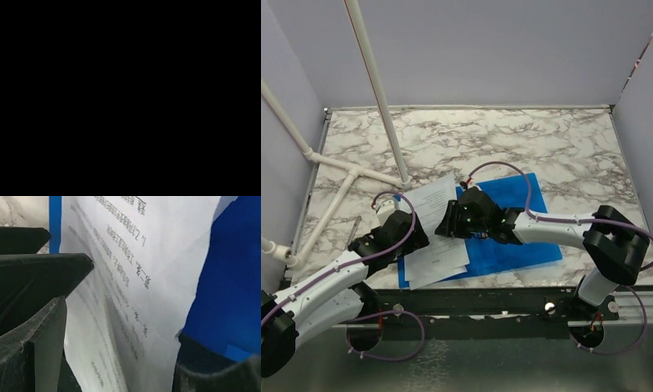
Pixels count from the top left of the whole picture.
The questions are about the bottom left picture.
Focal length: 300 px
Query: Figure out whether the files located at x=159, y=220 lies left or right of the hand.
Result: Right
